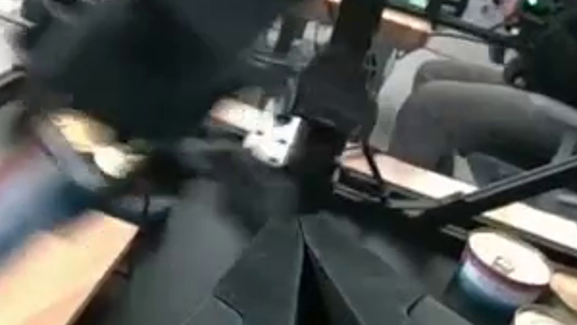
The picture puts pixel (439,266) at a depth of 0.663 metres.
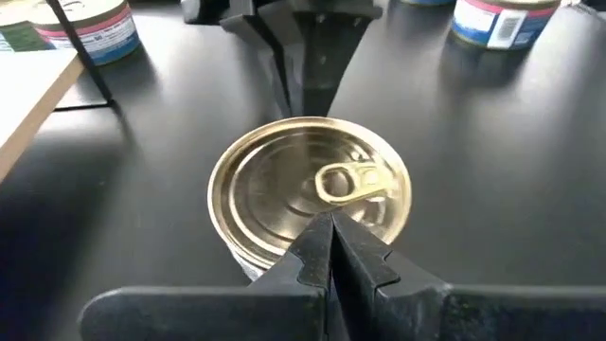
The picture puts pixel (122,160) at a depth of 0.208 metres.
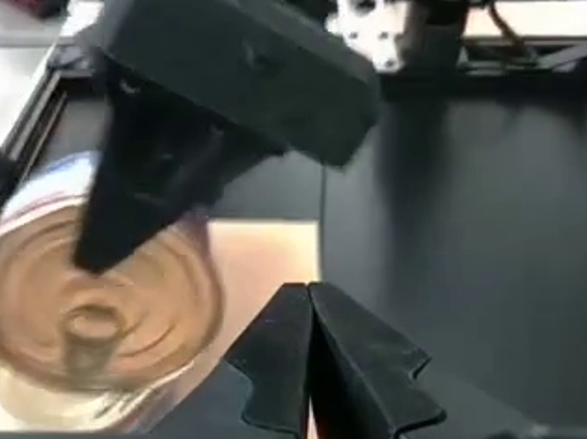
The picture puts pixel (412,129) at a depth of 0.536 metres.
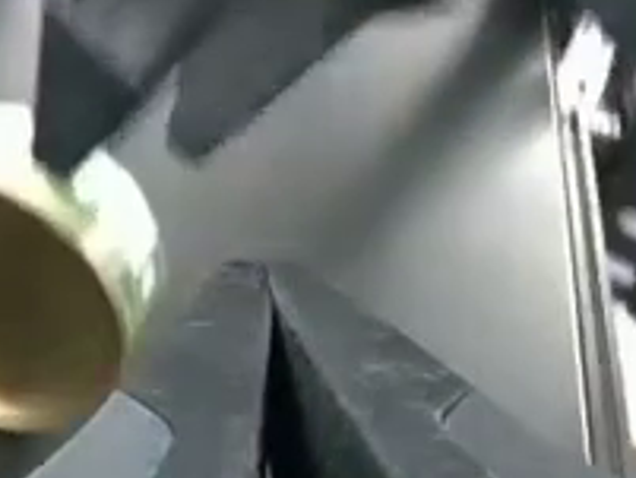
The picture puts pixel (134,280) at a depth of 0.246 metres.
